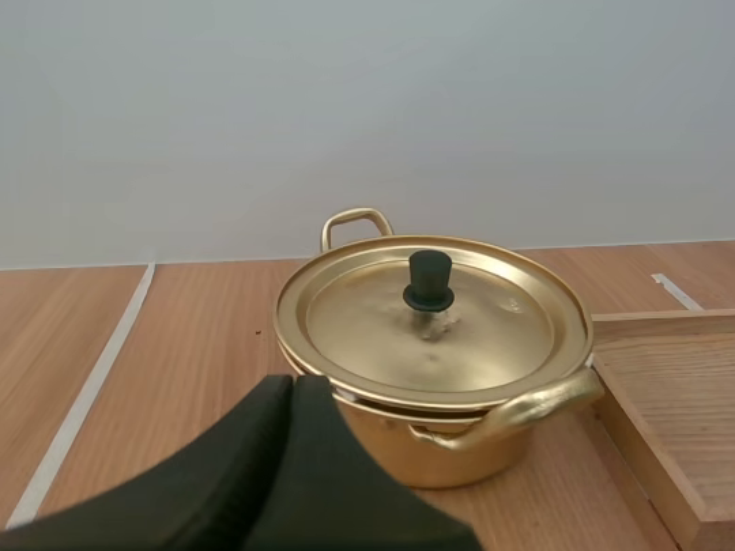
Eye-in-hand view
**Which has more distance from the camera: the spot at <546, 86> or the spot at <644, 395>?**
spot at <546, 86>

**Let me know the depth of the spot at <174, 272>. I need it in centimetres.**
48

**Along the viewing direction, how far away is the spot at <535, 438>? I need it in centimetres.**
31

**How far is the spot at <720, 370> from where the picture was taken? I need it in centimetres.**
35

